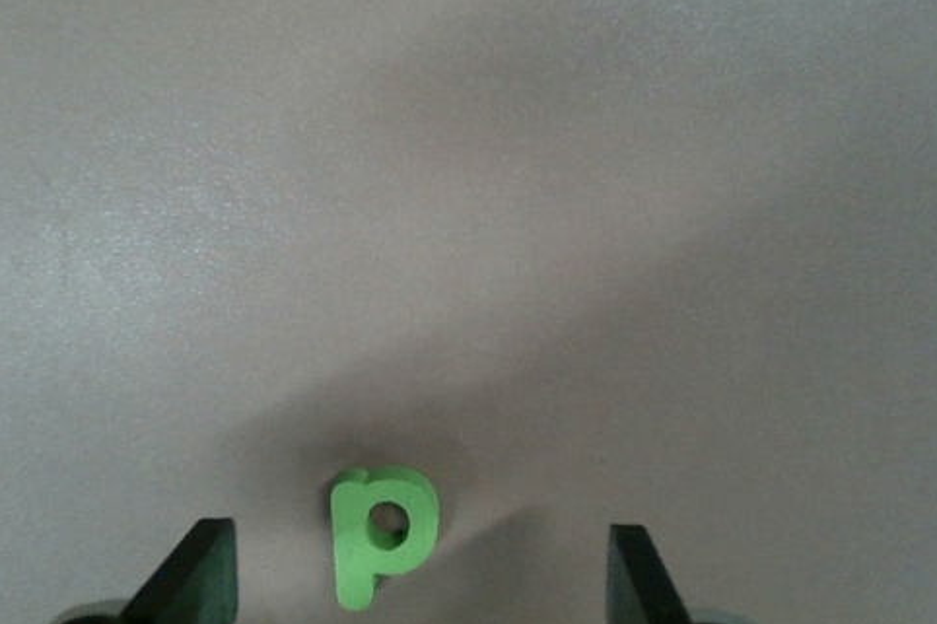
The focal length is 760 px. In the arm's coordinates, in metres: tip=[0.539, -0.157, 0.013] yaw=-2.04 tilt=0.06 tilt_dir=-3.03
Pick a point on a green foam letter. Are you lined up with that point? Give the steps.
Green foam letter: at (370, 553)
Where the gripper would land: (423, 543)
Offset right in the picture ≈ -0.013 m
Offset up in the picture ≈ -0.002 m
Picture right, in the arm's axes = (cos(yaw), sin(yaw)) = (cos(-2.04), sin(-2.04)) = (-0.452, -0.892)
Picture up, in the arm's axes = (-sin(yaw), cos(yaw)) = (0.892, -0.452)
Move = offset right · picture right + offset up · picture up = -0.013 · (-0.452, -0.892) + (-0.002) · (0.892, -0.452) = (0.004, 0.013) m
Target = tip + move = (0.539, -0.157) + (0.004, 0.013) = (0.543, -0.144) m
Length of the move = √(0.004² + 0.013²) = 0.014 m
Lined up (within 0.02 m)? 0.014 < 0.02, so yes
